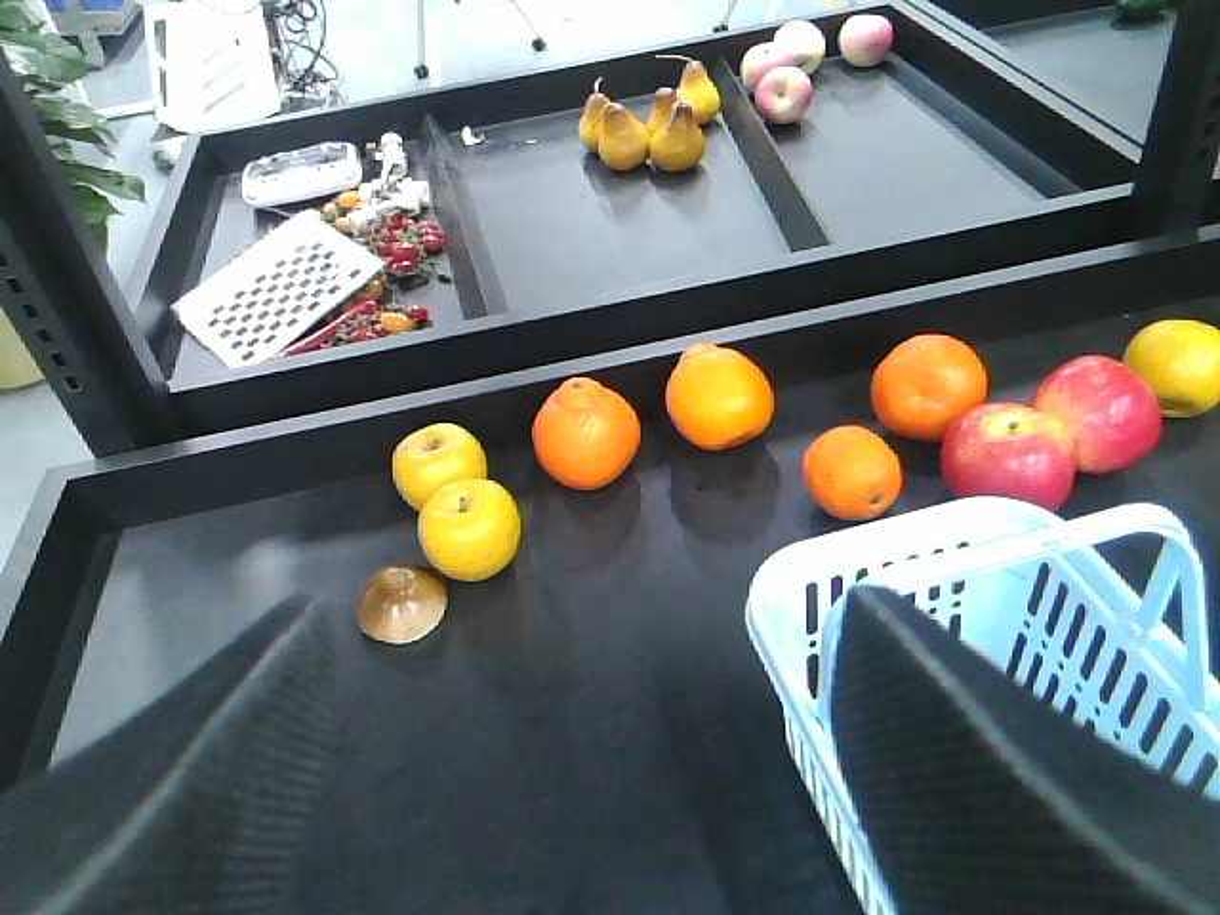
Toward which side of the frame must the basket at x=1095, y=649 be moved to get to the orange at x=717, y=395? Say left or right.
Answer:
Left
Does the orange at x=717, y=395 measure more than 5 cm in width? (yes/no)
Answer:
Yes
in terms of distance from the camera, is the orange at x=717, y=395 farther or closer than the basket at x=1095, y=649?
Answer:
Farther
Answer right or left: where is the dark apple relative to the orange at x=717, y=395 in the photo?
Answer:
Right
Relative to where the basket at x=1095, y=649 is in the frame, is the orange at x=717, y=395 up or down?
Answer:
Up
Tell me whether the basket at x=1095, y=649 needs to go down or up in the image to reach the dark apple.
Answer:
Up
